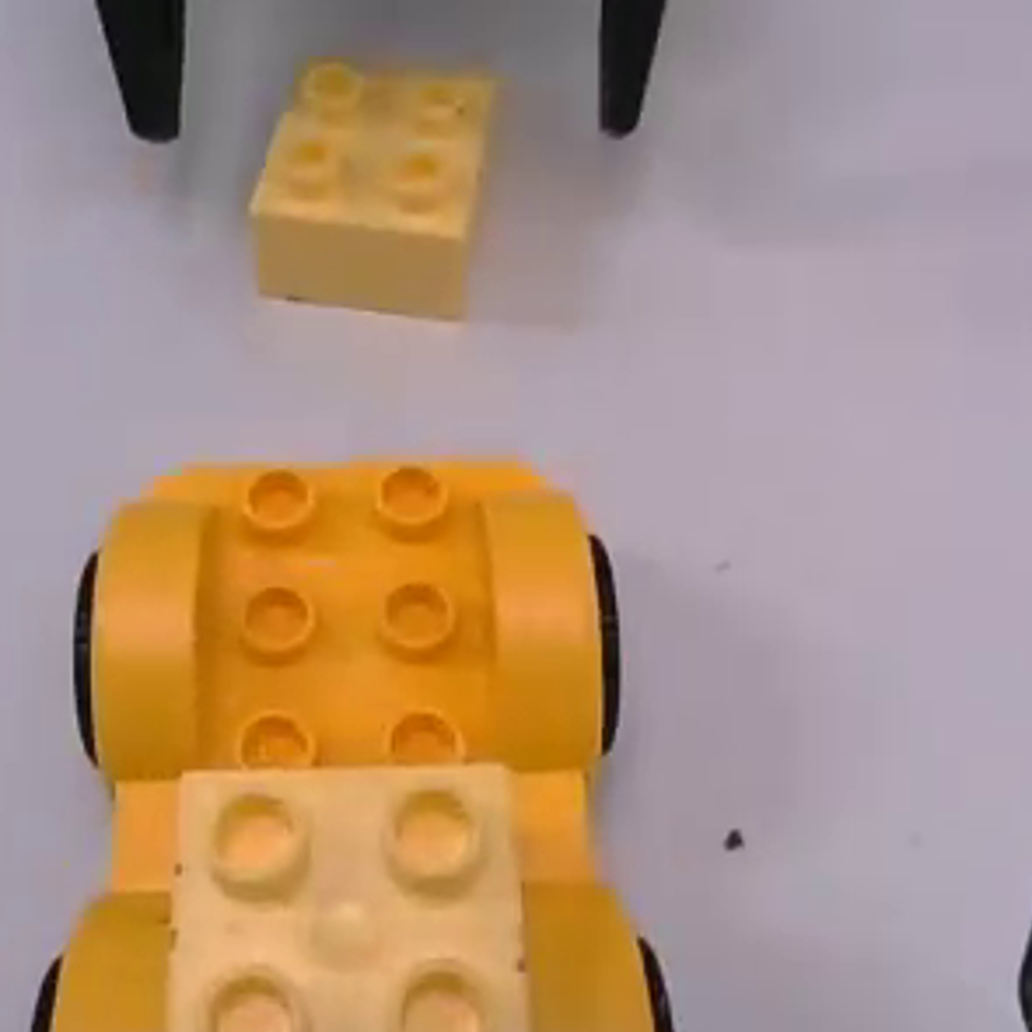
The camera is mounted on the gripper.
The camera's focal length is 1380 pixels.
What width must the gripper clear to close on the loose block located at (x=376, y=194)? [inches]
1.2 in.
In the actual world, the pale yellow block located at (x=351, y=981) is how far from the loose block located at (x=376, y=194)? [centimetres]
11.5 cm.
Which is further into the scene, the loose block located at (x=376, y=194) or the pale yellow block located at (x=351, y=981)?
The loose block.
